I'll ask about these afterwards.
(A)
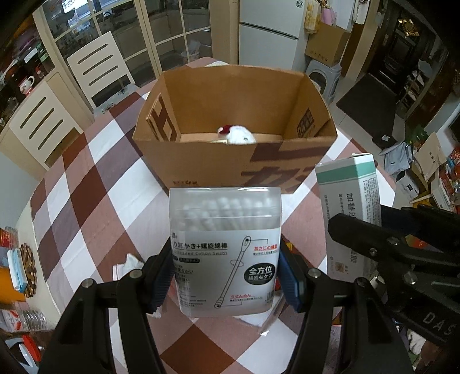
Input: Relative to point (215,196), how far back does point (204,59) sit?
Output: around 434 mm
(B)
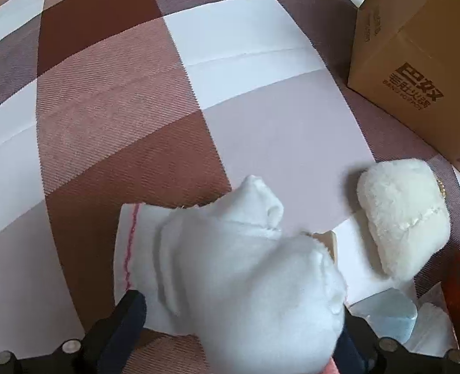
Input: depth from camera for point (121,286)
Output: around 108 mm
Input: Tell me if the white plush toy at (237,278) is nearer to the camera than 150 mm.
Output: yes
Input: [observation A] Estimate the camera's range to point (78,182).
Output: around 330 mm
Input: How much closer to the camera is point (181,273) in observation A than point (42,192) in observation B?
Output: 44 mm
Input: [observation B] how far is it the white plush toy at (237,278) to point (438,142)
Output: around 213 mm
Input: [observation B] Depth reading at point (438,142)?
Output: around 174 mm
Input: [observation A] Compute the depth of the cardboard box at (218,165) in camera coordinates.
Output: around 204 mm
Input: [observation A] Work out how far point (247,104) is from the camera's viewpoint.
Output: around 283 mm
